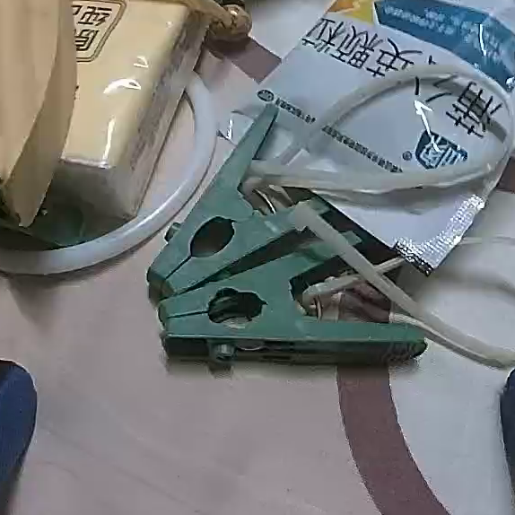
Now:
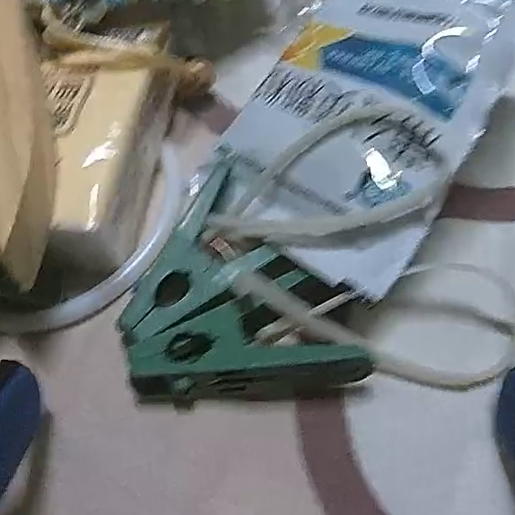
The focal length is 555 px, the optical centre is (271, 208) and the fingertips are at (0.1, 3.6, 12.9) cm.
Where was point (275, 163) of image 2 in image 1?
[328, 114]
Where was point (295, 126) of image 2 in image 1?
[351, 78]
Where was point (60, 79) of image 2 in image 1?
[89, 2]
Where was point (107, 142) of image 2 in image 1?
[131, 75]
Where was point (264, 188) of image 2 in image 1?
[312, 139]
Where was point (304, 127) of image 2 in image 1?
[361, 80]
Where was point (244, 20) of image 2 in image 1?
out of view
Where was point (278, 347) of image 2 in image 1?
[329, 311]
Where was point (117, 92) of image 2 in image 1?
[149, 24]
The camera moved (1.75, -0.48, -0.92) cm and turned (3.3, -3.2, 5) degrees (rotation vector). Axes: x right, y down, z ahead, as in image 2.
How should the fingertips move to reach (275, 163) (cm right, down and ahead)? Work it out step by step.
Match in image 1: (328, 114)
Lens distortion: small
Corrected for the turn = (328, 114) rotated by (-3.3, 3.2, -5) degrees = (352, 140)
Disparity in x = 352 - 275 = 77 px
Pixels from centre = 352 - 271 = 81 px
Depth = (focal length * move right - pixels from centre * move ahead) / disparity = (555 * 1.75 - 81 * (-0.92)) / 77 = (971.25 - (-74.52)) / 77 = 1045.77 / 77 = 13.6 cm
Right of the camera = (x - centre x) * depth / focal length = (275 - 271) * 13.6 / 555 = 0.1 cm
Down from the camera = (y - centre y) * depth / focal length = (163 - 208) * 13.6 / 555 = -1.1 cm
From the fingertips = (right, down, depth) - fingertips = (0.1, -1.1, 13.6) - (0.1, 3.6, 12.9) = (0.0, -4.7, 0.7) cm
Between the fingers? no
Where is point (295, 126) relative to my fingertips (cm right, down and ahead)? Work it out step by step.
Match in image 1: (351, 78)
Lens distortion: small
Corrected for the turn = (351, 78) rotated by (-3.3, 3.2, -5) degrees = (371, 102)
Disparity in x = 371 - 295 = 76 px
Pixels from centre = 371 - 271 = 100 px
Depth = (focal length * move right - pixels from centre * move ahead) / disparity = (555 * 1.75 - 100 * (-0.92)) / 76 = (971.25 - (-92)) / 76 = 1063.25 / 76 = 14.0 cm
Right of the camera = (x - centre x) * depth / focal length = (295 - 271) * 14.0 / 555 = 0.6 cm
Down from the camera = (y - centre y) * depth / focal length = (126 - 208) * 14.0 / 555 = -2.1 cm
From the fingertips = (right, down, depth) - fingertips = (0.6, -2.1, 14.0) - (0.1, 3.6, 12.9) = (0.5, -5.7, 1.1) cm
Between the fingers? no
